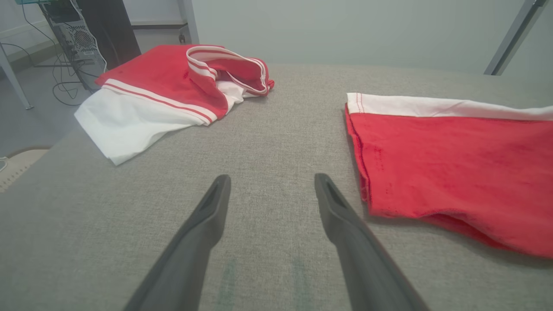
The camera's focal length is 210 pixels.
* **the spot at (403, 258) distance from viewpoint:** 14.9 cm.
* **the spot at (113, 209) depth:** 18.1 cm.
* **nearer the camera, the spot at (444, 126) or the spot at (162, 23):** The spot at (444, 126).
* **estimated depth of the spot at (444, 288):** 13.7 cm.
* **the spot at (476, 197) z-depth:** 17.2 cm.
